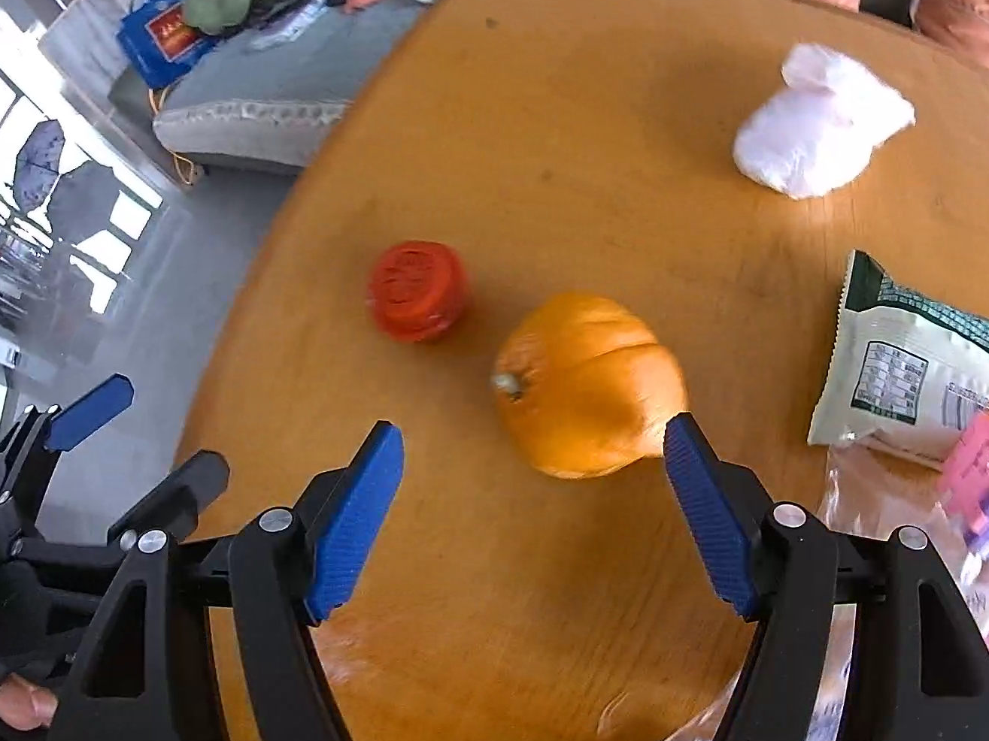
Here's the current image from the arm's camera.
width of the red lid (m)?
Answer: 0.040 m.
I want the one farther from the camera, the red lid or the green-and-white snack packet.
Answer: The red lid.
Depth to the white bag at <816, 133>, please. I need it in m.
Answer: 0.156 m.
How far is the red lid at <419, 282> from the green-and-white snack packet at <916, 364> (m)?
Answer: 0.188 m.
